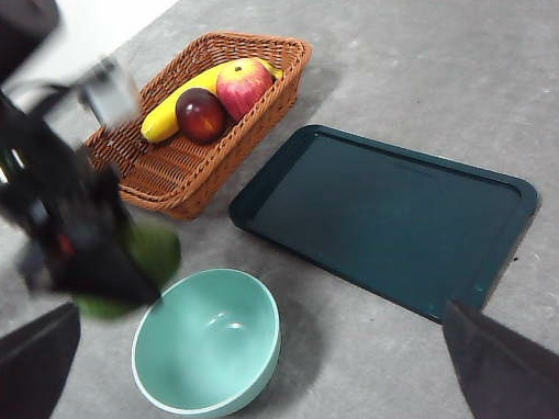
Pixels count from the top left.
how far ahead along the gripper direction is the dark green tray located at (417, 227)
Use metres. Format: JSON
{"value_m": 0.315}

Does the dark green tray located at (417, 227) lie left or right of the jaws? Format: JSON
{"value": "right"}

